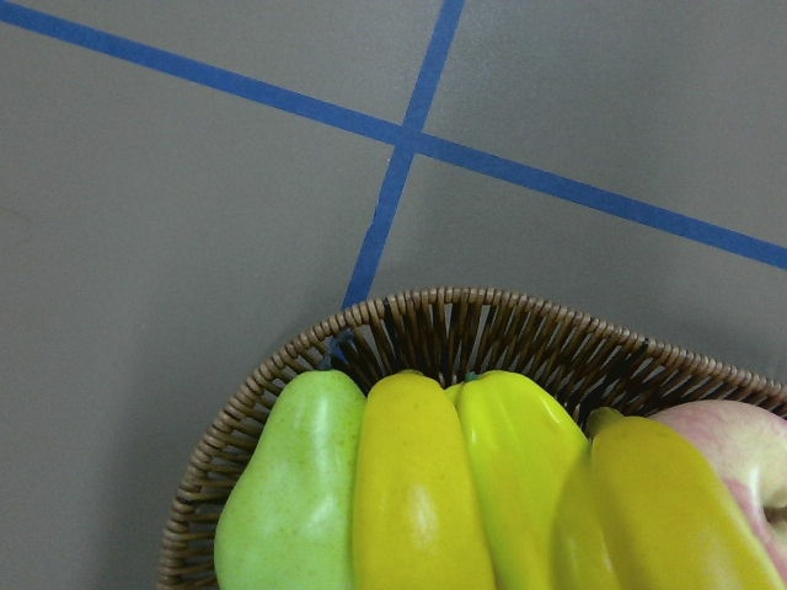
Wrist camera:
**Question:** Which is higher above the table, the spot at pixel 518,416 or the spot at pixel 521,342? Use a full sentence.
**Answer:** The one that's higher is the spot at pixel 518,416.

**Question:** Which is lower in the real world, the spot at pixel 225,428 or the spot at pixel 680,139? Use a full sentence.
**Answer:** The one that's lower is the spot at pixel 680,139.

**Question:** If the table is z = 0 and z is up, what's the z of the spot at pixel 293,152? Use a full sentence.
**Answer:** Relative to the table, the height of the spot at pixel 293,152 is 0.0 cm.

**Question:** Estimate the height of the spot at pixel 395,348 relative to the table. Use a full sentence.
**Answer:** Relative to the table, the height of the spot at pixel 395,348 is 2.7 cm.

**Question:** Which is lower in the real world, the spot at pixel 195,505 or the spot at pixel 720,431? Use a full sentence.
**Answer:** The one that's lower is the spot at pixel 195,505.

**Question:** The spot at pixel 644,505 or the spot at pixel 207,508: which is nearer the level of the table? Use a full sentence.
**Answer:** Of the spot at pixel 644,505 and the spot at pixel 207,508, the spot at pixel 207,508 is lower.

